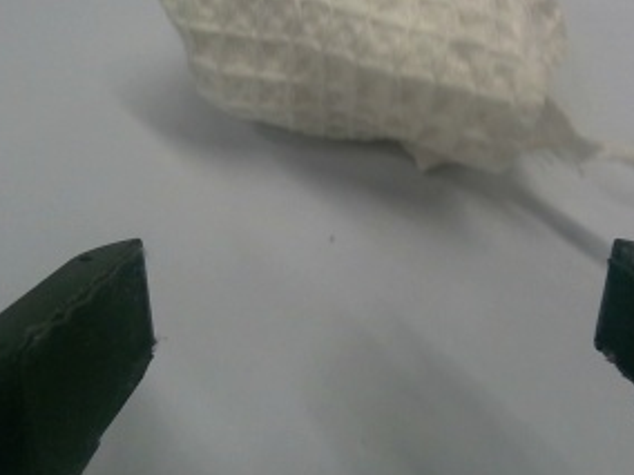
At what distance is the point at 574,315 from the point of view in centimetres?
14.7

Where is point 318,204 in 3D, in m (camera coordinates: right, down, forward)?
(0.001, -0.012, 0.169)

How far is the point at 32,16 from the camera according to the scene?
0.735 feet

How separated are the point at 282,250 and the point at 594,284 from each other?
10.1cm

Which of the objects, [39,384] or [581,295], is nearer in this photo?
[39,384]

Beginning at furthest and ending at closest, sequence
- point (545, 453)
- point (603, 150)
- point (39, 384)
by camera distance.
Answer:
1. point (603, 150)
2. point (545, 453)
3. point (39, 384)

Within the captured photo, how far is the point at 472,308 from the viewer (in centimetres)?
14.9

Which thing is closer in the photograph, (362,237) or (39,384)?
(39,384)

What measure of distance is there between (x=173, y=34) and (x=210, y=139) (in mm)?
66

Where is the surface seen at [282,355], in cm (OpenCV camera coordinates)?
(-1.0, 3.5, 14.3)

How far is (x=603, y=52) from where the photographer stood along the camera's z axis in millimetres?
206

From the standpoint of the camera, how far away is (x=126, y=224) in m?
0.17

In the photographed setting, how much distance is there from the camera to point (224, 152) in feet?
0.59

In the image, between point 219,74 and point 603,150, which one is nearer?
point 219,74

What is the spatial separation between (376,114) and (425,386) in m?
0.08

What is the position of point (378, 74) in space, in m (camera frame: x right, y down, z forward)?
(0.017, -0.045, 0.131)

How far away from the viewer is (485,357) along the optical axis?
0.14m

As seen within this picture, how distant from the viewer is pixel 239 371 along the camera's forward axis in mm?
141

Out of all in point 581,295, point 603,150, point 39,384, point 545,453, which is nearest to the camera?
point 39,384

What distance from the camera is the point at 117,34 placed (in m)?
0.22

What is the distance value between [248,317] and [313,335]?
0.067 feet

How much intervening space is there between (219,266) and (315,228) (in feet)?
0.11

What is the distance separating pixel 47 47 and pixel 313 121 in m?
0.14
